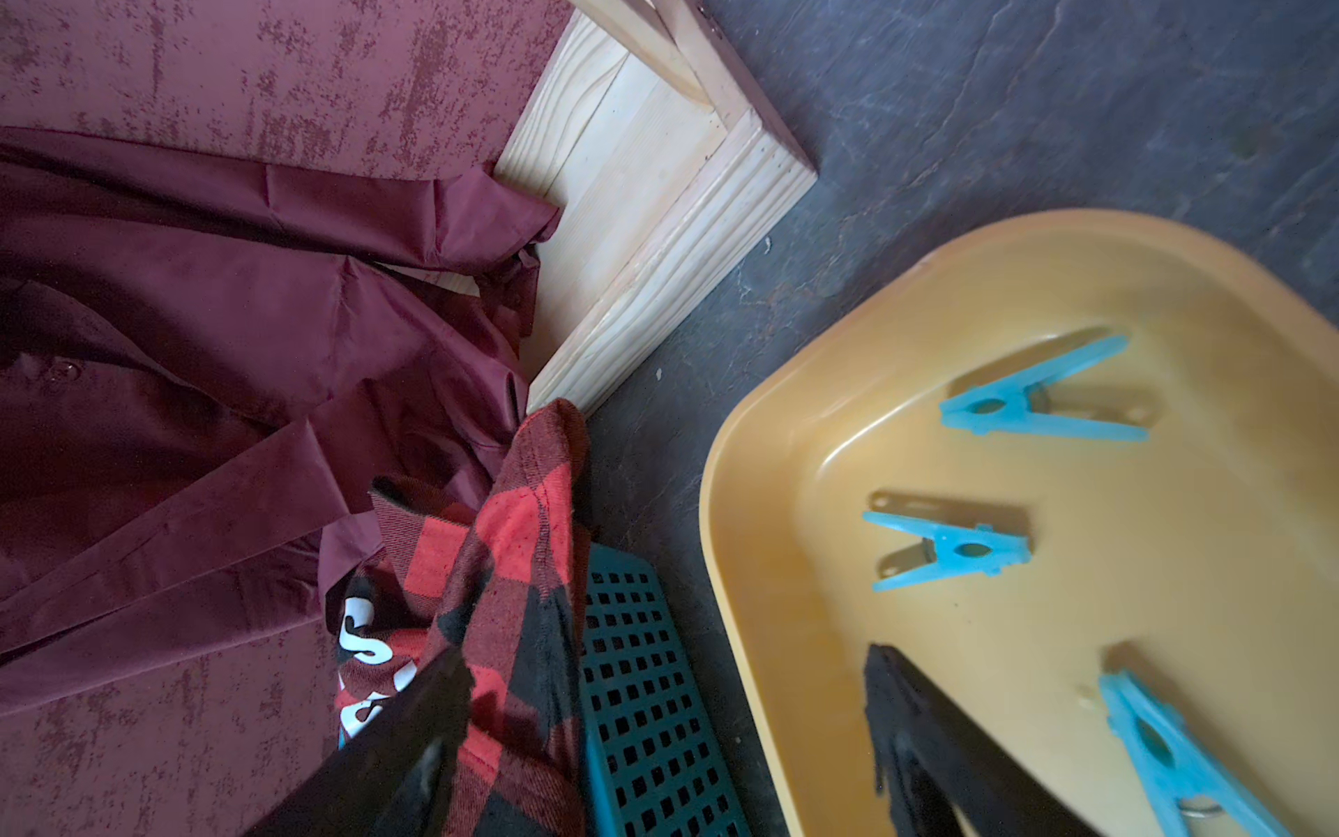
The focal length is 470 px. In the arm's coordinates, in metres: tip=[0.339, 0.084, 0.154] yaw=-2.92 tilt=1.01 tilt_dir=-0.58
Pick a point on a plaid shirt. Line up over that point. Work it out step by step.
Plaid shirt: pixel (521, 521)
Spot straight below the gripper: (923, 597)
Gap right in the image: about -0.108 m
Gap up in the image: about 0.025 m
Image right, in the arm's axes = (cos(yaw), sin(yaw)) = (cos(-2.92), sin(-2.92)) = (-0.976, -0.220)
Image up, in the arm's axes = (-sin(yaw), cos(yaw)) = (0.220, -0.976)
Move = gap right * image right + gap up * image up = -0.108 * (-0.976, -0.220) + 0.025 * (0.220, -0.976) = (0.111, -0.001) m
New position = tip + move = (0.339, 0.084) + (0.111, -0.001) = (0.450, 0.083) m
Distance to move = sqrt(0.111^2 + (-0.001)^2) = 0.111 m
Already lined up (within 0.02 m)? 0.111 >= 0.02, so no
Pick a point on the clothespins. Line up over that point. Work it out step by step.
Clothespins: pixel (950, 549)
Spot straight below the gripper: (923, 597)
Gap right in the image: about 0.014 m
Gap up in the image: about 0.018 m
Image right, in the arm's axes = (cos(yaw), sin(yaw)) = (cos(-2.92), sin(-2.92)) = (-0.976, -0.220)
Image up, in the arm's axes = (-sin(yaw), cos(yaw)) = (0.220, -0.976)
Move = gap right * image right + gap up * image up = 0.014 * (-0.976, -0.220) + 0.018 * (0.220, -0.976) = (-0.010, -0.021) m
New position = tip + move = (0.339, 0.084) + (-0.010, -0.021) = (0.329, 0.063) m
Distance to move = sqrt((-0.010)^2 + (-0.021)^2) = 0.023 m
Already lined up (within 0.02 m)? 0.023 >= 0.02, so no
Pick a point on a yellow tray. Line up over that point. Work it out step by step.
Yellow tray: pixel (856, 434)
Spot straight below the gripper: (923, 597)
Gap right in the image: about -0.021 m
Gap up in the image: about 0.062 m
Image right, in the arm's axes = (cos(yaw), sin(yaw)) = (cos(-2.92), sin(-2.92)) = (-0.976, -0.220)
Image up, in the arm's axes = (-sin(yaw), cos(yaw)) = (0.220, -0.976)
Move = gap right * image right + gap up * image up = -0.021 * (-0.976, -0.220) + 0.062 * (0.220, -0.976) = (0.034, -0.056) m
New position = tip + move = (0.339, 0.084) + (0.034, -0.056) = (0.373, 0.028) m
Distance to move = sqrt(0.034^2 + (-0.056)^2) = 0.066 m
Already lined up (within 0.02 m)? 0.066 >= 0.02, so no
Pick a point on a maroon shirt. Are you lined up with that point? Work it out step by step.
Maroon shirt: pixel (217, 305)
Spot straight below the gripper: (923, 597)
Gap right in the image: about -0.386 m
Gap up in the image: about 0.164 m
Image right, in the arm's axes = (cos(yaw), sin(yaw)) = (cos(-2.92), sin(-2.92)) = (-0.976, -0.220)
Image up, in the arm's axes = (-sin(yaw), cos(yaw)) = (0.220, -0.976)
Move = gap right * image right + gap up * image up = -0.386 * (-0.976, -0.220) + 0.164 * (0.220, -0.976) = (0.413, -0.075) m
New position = tip + move = (0.339, 0.084) + (0.413, -0.075) = (0.752, 0.009) m
Distance to move = sqrt(0.413^2 + (-0.075)^2) = 0.420 m
Lined up (within 0.02 m)? 0.420 >= 0.02, so no
